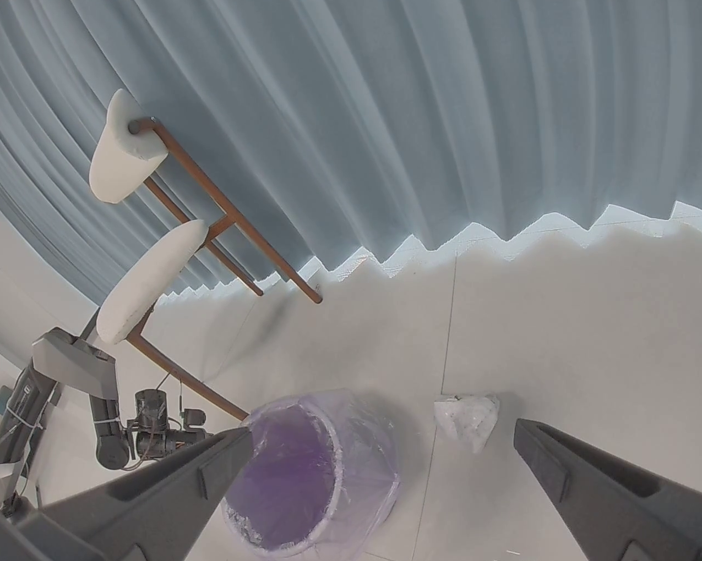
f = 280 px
| more distant of point <219, 324> / point <190, 458> | point <219, 324> |
| point <309, 487> camera range (inches) | 16 |
| point <361, 337> distance to camera (inches) | 29 |
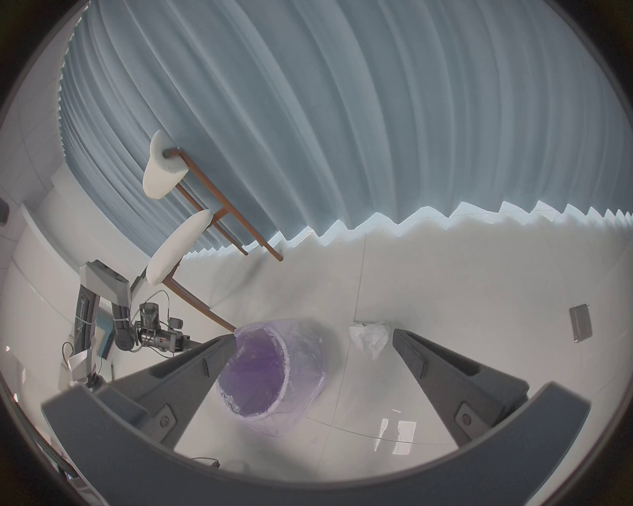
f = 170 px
| more distant of point <277, 303> / point <169, 302> | point <169, 302> |
| point <393, 168> camera range (inches) | 19 |
| point <325, 113> distance to camera (inches) | 17 |
